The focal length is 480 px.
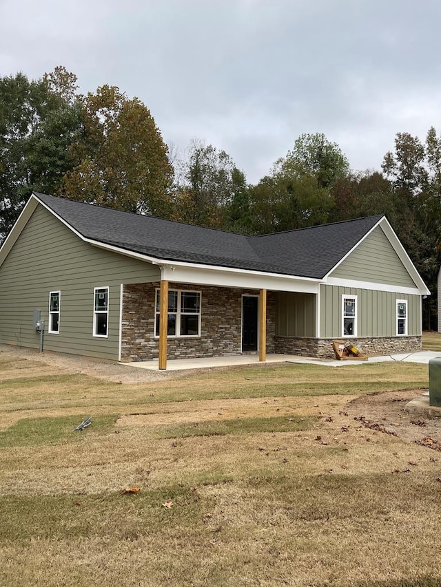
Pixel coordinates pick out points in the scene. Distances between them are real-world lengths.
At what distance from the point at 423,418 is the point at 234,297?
10.3 metres

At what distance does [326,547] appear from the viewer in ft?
10.0

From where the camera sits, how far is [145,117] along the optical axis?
3212 cm

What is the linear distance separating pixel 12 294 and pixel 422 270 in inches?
1126

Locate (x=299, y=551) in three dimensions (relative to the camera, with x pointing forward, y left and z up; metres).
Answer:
(3.02, -0.50, -1.64)

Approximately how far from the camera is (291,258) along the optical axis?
18.9 meters

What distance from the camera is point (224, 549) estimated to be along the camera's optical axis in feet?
9.98

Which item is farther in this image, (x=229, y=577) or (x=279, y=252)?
(x=279, y=252)

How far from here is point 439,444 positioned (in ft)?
17.6

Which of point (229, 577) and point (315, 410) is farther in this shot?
point (315, 410)

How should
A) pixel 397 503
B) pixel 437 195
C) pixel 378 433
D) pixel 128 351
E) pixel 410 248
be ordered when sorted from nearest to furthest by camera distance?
1. pixel 397 503
2. pixel 378 433
3. pixel 437 195
4. pixel 128 351
5. pixel 410 248

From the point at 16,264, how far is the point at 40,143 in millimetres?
14130

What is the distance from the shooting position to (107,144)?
30.8m

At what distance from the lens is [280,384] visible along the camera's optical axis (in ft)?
32.5

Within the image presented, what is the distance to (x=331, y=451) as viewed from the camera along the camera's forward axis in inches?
198

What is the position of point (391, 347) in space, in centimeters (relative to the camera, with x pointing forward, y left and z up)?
(1945, -697, -222)

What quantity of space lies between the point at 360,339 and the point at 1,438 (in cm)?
1466

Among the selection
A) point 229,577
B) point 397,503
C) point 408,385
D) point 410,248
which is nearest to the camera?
point 229,577

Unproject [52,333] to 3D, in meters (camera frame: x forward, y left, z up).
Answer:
(16.44, 5.79, -1.38)

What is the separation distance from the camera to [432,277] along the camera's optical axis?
36.2 meters

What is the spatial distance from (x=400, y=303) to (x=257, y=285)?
360 inches

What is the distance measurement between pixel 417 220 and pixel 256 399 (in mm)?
34502

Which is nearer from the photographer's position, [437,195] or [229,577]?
[229,577]
